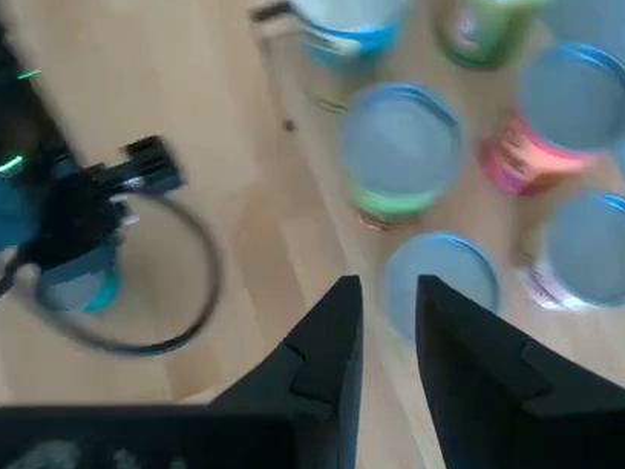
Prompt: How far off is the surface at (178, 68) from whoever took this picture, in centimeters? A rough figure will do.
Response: ~52 cm

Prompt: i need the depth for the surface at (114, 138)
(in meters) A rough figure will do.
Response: ~0.51 m

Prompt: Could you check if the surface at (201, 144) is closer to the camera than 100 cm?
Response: yes

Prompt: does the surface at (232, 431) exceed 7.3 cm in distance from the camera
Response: no

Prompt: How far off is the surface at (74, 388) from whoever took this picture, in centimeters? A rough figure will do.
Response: ~47 cm

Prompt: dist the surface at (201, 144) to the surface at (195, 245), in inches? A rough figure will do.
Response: ~4 in

